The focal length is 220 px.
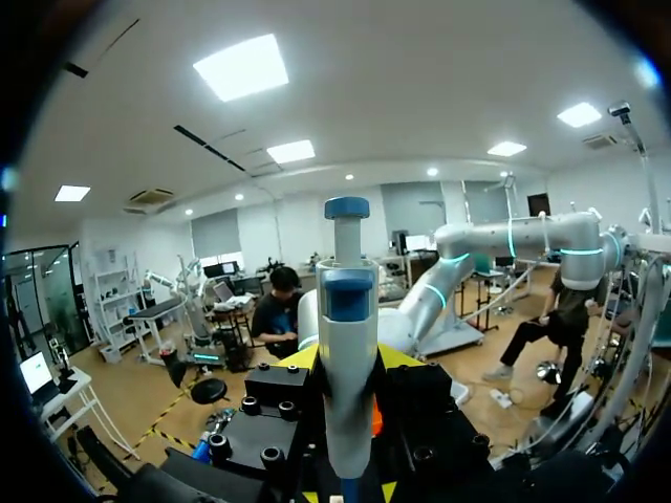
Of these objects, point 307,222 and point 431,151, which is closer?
point 431,151

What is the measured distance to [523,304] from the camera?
2701 millimetres

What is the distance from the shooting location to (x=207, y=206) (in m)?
4.297

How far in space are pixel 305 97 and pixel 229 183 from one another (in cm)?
249.1

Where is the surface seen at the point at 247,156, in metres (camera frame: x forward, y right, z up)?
(2.629, -1.364, 1.468)

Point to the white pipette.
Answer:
(346, 347)

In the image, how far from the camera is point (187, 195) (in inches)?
130.40

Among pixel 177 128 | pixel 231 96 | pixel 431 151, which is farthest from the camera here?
pixel 431 151

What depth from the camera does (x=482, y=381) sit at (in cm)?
143.8

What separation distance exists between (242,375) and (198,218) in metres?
4.917

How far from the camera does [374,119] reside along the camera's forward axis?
223.7 cm

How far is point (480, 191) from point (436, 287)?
21.152 ft

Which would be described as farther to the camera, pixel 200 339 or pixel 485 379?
pixel 200 339

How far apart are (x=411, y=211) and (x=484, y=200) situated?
2411mm

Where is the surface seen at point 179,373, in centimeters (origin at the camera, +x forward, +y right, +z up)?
(116.6, -124.9, -83.6)

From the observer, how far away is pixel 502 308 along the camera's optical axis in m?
2.714

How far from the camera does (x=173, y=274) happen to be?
431.8cm

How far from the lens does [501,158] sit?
11.547 ft
